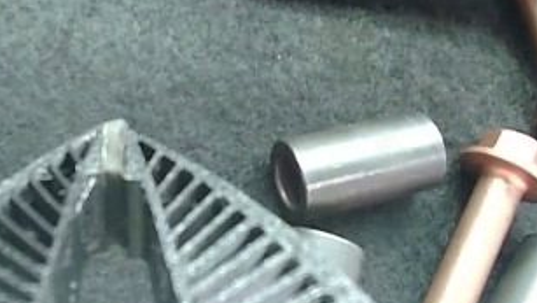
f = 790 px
[request] Judging by the image, how wide do you think the sleeve is? I need it in meters. Format: JSON
[reply] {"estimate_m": 0.017}
[request] What's the real length of the sleeve, longest dimension? I need it in meters. Format: JSON
[reply] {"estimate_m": 0.037}
[request] how far away is the bolt from the camera in this shot
I need it in meters. Format: JSON
[reply] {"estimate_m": 0.171}
[request] Distance from the bolt at (483, 223) to the sleeve at (359, 162)? I need it in meters. Format: JSON
[reply] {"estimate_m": 0.032}
[request] In this picture, how far from the camera is the sleeve? I need it in meters. Format: JSON
[reply] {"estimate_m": 0.164}
